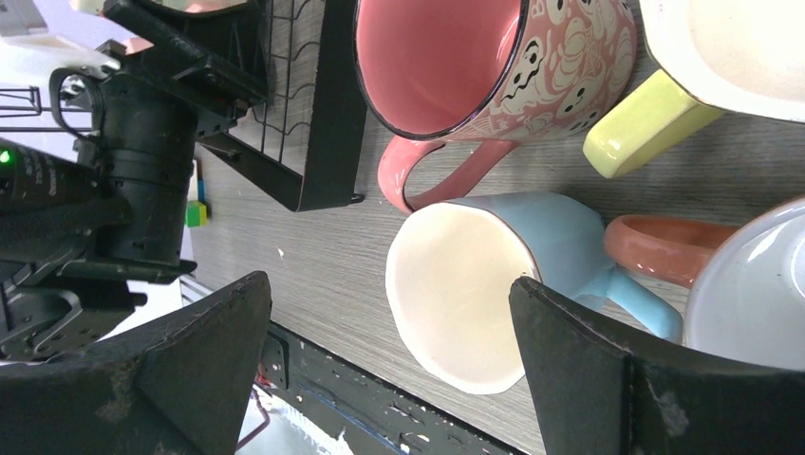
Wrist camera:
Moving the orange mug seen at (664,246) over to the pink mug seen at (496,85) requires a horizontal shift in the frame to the left.
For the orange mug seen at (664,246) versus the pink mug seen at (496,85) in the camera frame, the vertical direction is down.
